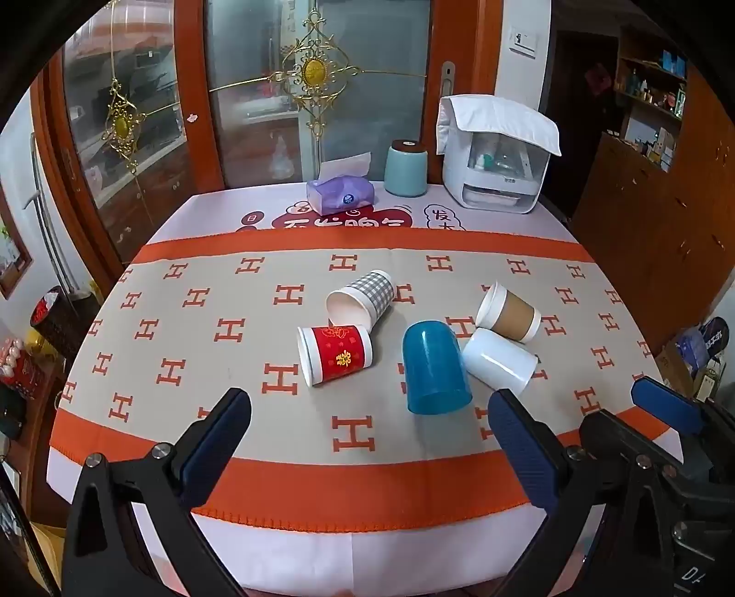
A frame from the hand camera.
1. Range to the white cloth near <501, 119>? Answer in a sentence.
The range from the camera to the white cloth near <501, 119> is 47.6 centimeters.
2. I want to know how far the table near <367, 542> is from the camera. Answer in a sentence.
The camera is separated from the table near <367, 542> by 21.7 centimeters.
3. From the camera's point of view, is the point at <430, 147> or the point at <459, 469> farther away? Answer in a sentence.
Between the point at <459, 469> and the point at <430, 147>, the one lying at greater depth is the point at <430, 147>.
4. For this image, is the point at <416, 446> less than 10 centimeters away from the camera? True or false?
false
5. The white cloth near <501, 119> to the table near <367, 542>, how far? Answer in a sentence.
The distance separating the white cloth near <501, 119> and the table near <367, 542> is roughly 78.1 centimeters.
6. is the camera less than 50 centimeters away from the point at <506, 200>
True or false?
false
7. What's the range from the camera to the point at <349, 181>? Answer in a sentence.
The z-distance from the camera to the point at <349, 181> is 60.3 centimeters.
8. Not the pixel distance, the real one: how far is the point at <416, 446> from the point at <228, 482>? Reply in plain English.
Straight-line distance, the point at <416, 446> to the point at <228, 482>: 22.0 centimeters.
